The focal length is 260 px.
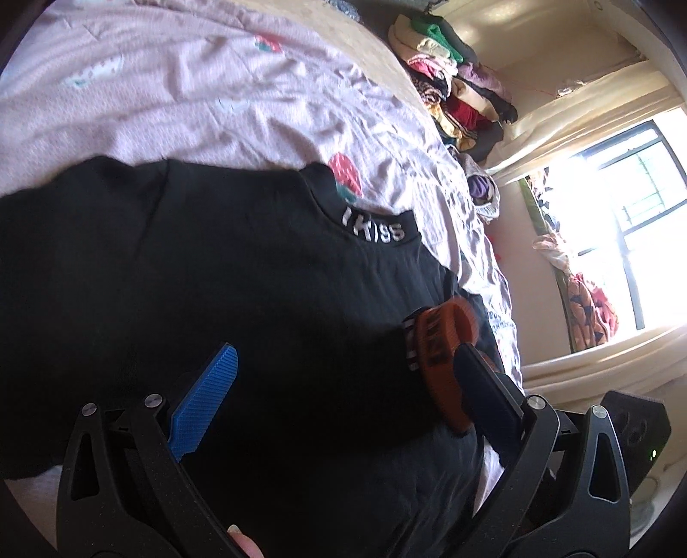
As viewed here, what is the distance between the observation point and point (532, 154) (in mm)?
1311

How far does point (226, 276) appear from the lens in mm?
138

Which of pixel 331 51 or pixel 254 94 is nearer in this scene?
pixel 254 94

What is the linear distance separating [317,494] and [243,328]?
0.385 feet

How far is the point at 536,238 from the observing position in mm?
1408

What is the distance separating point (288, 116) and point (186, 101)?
0.110m

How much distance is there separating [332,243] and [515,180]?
186.7cm

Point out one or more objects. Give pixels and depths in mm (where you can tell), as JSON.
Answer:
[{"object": "pink strawberry-print bedspread", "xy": [214, 94], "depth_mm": 178}, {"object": "bright window", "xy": [623, 214]}]

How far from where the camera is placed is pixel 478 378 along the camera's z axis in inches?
3.23

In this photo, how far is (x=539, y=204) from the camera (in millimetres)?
1487

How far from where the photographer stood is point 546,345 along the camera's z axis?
126.2cm

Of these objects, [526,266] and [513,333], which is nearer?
[513,333]

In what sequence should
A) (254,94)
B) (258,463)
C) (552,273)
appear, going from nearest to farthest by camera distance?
(258,463)
(254,94)
(552,273)

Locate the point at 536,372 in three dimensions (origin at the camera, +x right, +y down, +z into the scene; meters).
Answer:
(1.160, 0.590, 1.187)

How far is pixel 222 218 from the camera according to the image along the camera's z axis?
5.69 inches

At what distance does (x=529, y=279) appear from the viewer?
1425 millimetres

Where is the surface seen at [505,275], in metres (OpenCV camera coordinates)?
(1.104, 0.008, 1.556)

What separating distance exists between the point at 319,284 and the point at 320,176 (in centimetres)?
9.0
